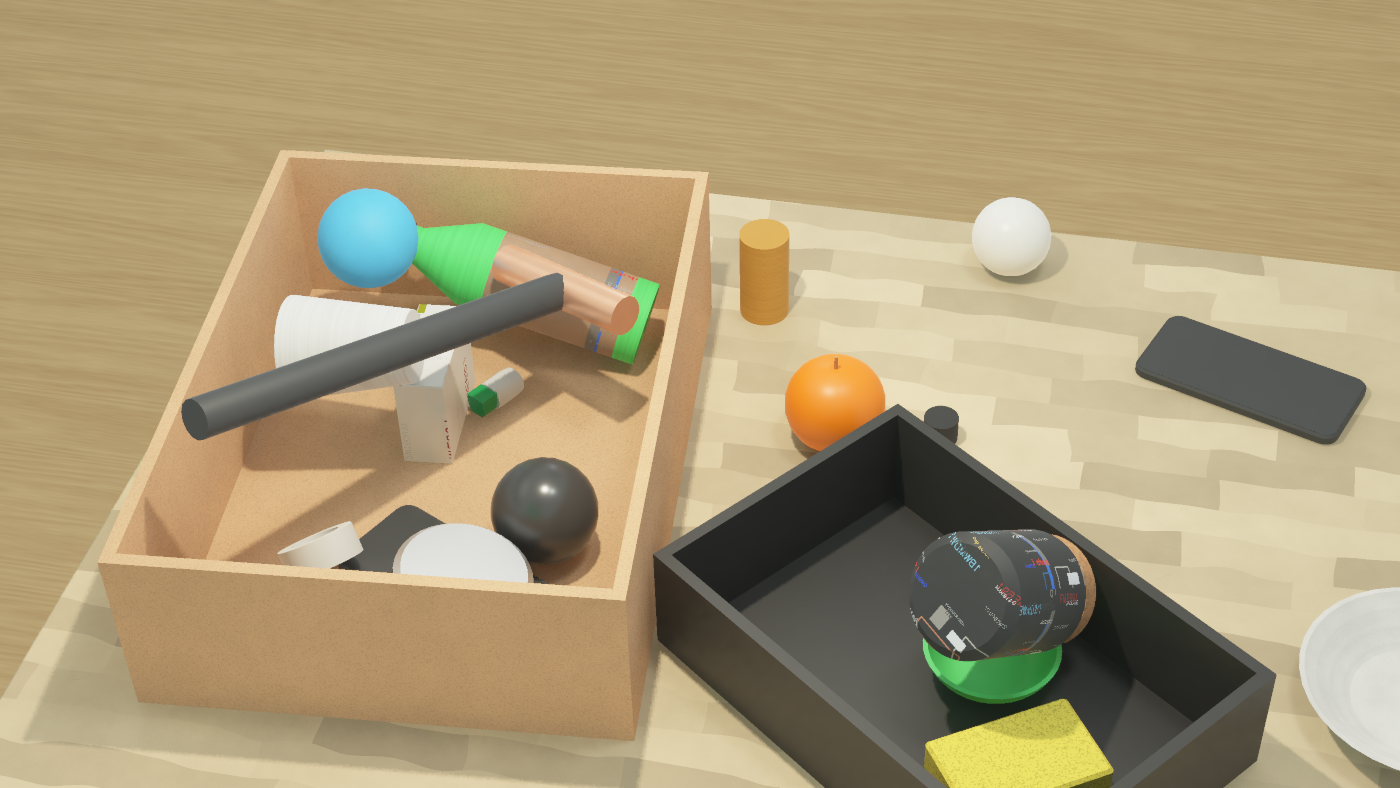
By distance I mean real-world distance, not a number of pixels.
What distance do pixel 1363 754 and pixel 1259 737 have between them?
0.224ft

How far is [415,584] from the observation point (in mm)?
1224

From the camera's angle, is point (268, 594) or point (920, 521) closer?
point (268, 594)

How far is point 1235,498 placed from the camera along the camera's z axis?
1.43 meters

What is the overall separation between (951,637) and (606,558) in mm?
261

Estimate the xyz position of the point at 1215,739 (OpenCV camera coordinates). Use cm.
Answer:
(28.2, 18.9, 120.9)

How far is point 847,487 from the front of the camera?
1.39m

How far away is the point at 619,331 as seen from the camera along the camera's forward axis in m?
1.43

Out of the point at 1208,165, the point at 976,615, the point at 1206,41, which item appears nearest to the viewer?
the point at 976,615

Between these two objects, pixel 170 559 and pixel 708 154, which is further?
pixel 708 154

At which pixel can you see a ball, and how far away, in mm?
(367, 238), 1446 mm

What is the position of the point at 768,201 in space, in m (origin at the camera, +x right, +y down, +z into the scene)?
(0.052, -0.147, 1.681)

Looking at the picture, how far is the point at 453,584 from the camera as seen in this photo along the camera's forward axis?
122.3 cm

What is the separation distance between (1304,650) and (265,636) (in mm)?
606

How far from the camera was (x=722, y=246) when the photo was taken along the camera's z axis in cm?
164.1

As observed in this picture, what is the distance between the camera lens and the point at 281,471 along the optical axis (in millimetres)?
1465

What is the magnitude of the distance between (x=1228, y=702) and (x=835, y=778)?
0.726 ft

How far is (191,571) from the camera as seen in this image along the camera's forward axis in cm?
123.8

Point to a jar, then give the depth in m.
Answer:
(1000, 593), 1.215 m
